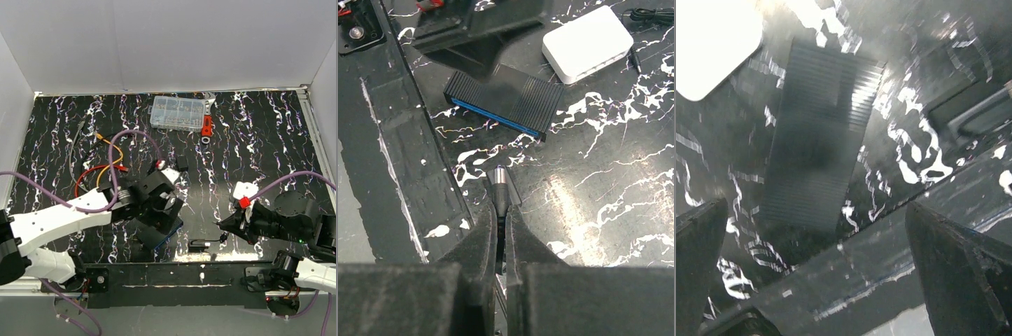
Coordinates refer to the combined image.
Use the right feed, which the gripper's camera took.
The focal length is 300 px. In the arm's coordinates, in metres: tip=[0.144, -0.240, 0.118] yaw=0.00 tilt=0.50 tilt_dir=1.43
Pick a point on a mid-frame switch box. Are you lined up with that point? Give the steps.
Mid-frame switch box: pixel (819, 134)
Spot straight below the gripper: (806, 142)
Error right in the picture ≈ 0.010 m
Error up in the picture ≈ 0.008 m
Picture right, in the arm's axes = (cos(yaw), sin(yaw)) = (cos(0.00), sin(0.00)) = (1.000, 0.000)
Picture up, in the arm's axes = (-sin(yaw), cos(yaw)) = (0.000, 1.000)
Move = error right · picture right + error up · picture up = 0.010 · (1.000, 0.000) + 0.008 · (0.000, 1.000) = (0.010, 0.008) m
Goal = tip + move = (0.144, -0.240) + (0.010, 0.008) = (0.154, -0.232) m
Length of the move = √(0.010² + 0.008²) = 0.013 m
Lined up (within 0.02 m)? 0.013 < 0.02, so yes
